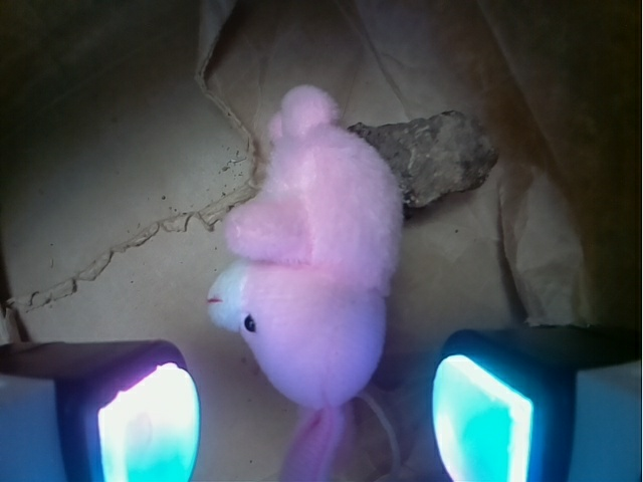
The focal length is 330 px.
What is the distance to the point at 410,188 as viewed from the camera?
0.289ft

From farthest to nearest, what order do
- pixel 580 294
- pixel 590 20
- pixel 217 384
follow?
pixel 217 384 > pixel 580 294 > pixel 590 20

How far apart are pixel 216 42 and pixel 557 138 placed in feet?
0.329

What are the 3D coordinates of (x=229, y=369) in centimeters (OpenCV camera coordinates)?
(-2.5, 4.1, 10.9)

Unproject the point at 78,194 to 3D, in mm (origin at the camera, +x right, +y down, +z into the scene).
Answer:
(-81, -18, 114)

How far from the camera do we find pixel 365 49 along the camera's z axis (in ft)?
0.358

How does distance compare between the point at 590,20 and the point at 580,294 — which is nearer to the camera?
the point at 590,20

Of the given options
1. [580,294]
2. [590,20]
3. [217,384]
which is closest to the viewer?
[590,20]

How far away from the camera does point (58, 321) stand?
11.0 cm

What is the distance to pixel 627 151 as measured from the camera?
67 millimetres

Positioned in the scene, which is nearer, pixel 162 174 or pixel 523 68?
pixel 523 68

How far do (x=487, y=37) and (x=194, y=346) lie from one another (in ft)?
0.427

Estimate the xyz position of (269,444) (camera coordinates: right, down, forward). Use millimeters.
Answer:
(-12, 66, 107)

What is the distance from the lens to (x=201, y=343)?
0.110 m

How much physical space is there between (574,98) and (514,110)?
0.68 inches

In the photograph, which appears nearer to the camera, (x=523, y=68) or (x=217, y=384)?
(x=523, y=68)

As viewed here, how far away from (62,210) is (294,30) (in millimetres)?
103

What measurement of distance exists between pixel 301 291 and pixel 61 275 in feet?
0.310

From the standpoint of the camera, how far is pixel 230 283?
0.245ft

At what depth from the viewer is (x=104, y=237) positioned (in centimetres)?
11.3

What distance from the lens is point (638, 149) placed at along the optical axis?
0.211 ft

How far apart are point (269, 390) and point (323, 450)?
0.041 m

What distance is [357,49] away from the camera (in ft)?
0.359
